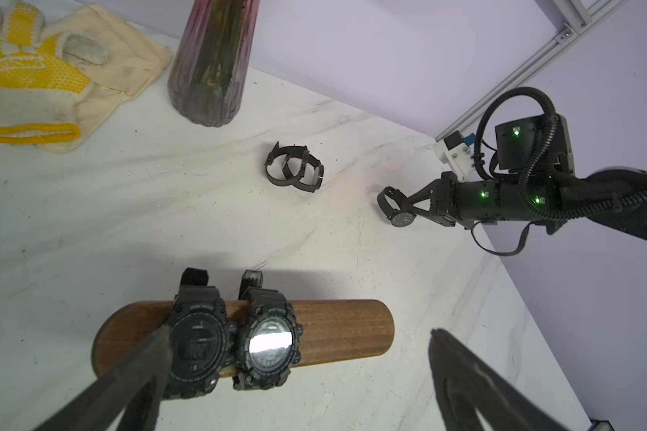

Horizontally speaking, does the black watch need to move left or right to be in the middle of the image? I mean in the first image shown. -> right
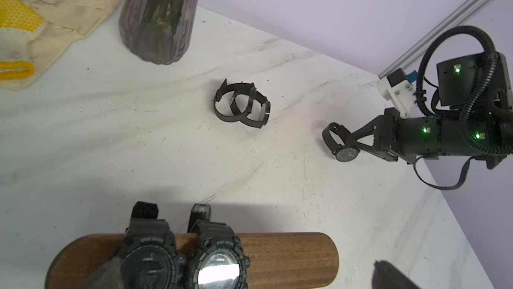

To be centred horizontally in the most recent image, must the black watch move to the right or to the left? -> right
